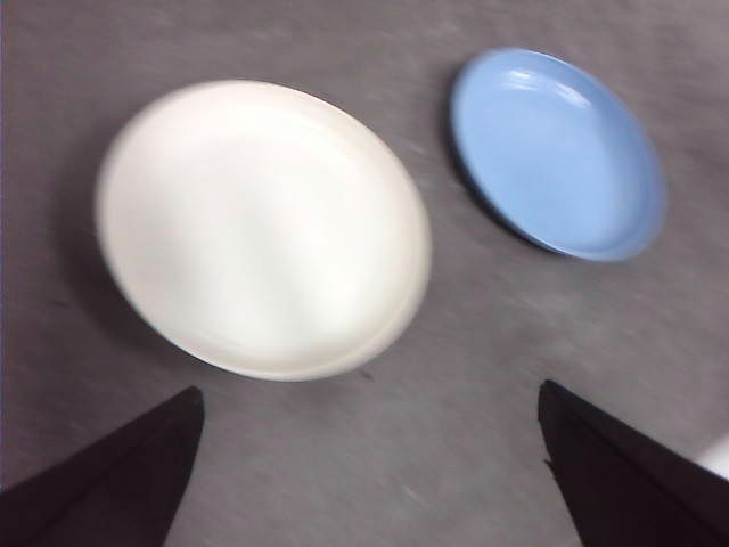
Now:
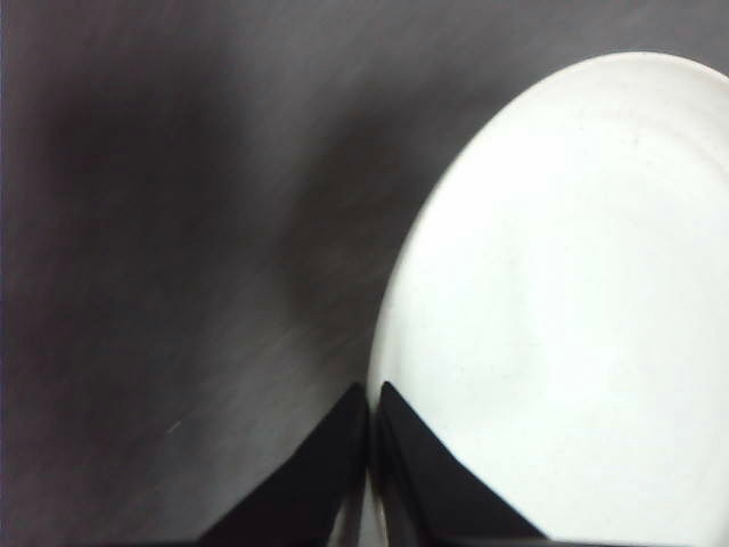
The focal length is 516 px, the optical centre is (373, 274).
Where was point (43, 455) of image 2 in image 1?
[12, 259]
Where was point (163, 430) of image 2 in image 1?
[89, 239]
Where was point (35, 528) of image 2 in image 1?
[14, 301]
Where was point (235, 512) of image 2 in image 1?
on the gripper
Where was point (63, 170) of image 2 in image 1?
out of view
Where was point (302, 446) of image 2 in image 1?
on the gripper
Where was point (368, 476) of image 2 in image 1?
on the gripper
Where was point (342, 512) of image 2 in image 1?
on the gripper
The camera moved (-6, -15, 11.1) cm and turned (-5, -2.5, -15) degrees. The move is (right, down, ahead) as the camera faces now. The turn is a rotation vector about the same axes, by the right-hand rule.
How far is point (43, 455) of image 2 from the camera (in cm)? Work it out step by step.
Match in image 1: (12, 259)
Lens distortion: small
With the camera's turn undone = (12, 259) rotated by (5, 2.5, 15) degrees = (61, 126)
Disparity in y = 126 − 455 = -329 px
Pixels from centre = 126 − 274 = -148 px
Depth = (focal length × move down − pixels from centre × move ahead) ÷ disparity = (516 × (-15) − (-148) × 11.1) ÷ (-329) = (-7740 − (-1642.8)) ÷ (-329) = -6097.2 ÷ (-329) = 18.5 cm
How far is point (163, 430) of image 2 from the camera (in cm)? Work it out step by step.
Match in image 1: (89, 239)
Lens distortion: small
With the camera's turn undone = (89, 239) rotated by (5, 2.5, 15) degrees = (138, 126)
Disparity in y = 126 − 430 = -304 px
Pixels from centre = 126 − 274 = -148 px
Depth = (focal length × move down − pixels from centre × move ahead) ÷ disparity = (516 × (-15) − (-148) × 11.1) ÷ (-304) = (-7740 − (-1642.8)) ÷ (-304) = -6097.2 ÷ (-304) = 20.1 cm
